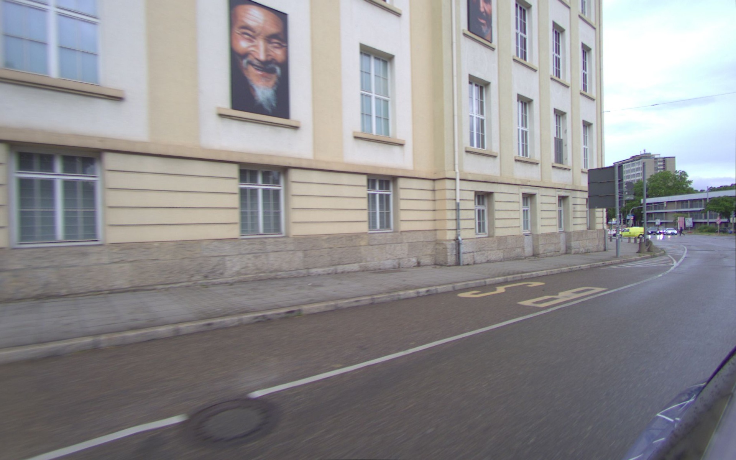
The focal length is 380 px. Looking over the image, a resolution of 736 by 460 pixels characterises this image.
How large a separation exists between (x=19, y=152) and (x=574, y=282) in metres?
14.1

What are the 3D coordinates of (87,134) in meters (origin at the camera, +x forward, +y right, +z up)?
(8.02, -5.80, 1.85)

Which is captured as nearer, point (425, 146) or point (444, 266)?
point (444, 266)

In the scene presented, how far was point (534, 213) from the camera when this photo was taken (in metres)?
19.8

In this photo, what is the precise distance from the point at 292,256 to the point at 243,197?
2135 mm

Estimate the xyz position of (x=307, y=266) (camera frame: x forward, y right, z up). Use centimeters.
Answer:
(1138, -166, -117)

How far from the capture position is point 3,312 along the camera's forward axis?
633 cm

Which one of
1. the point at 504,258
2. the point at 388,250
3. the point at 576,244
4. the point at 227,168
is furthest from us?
the point at 576,244

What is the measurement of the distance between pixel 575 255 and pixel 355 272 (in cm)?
1399

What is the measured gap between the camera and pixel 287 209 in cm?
1128

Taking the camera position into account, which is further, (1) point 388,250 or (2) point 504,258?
(2) point 504,258

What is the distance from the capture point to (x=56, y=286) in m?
7.66

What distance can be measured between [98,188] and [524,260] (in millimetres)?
15711

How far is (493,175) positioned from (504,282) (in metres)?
6.60

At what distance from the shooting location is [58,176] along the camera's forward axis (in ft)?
26.3

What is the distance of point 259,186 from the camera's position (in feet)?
35.8

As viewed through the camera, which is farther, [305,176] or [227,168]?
[305,176]

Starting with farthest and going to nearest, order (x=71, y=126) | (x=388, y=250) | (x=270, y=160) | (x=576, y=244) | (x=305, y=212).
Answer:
(x=576, y=244) > (x=388, y=250) > (x=305, y=212) > (x=270, y=160) > (x=71, y=126)

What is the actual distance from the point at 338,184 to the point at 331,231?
1457 millimetres

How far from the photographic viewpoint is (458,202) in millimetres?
15074

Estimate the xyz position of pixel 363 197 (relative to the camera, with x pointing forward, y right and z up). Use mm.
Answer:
(12903, 7, 922)

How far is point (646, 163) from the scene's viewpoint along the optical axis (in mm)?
37899

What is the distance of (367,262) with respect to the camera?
12.9 meters
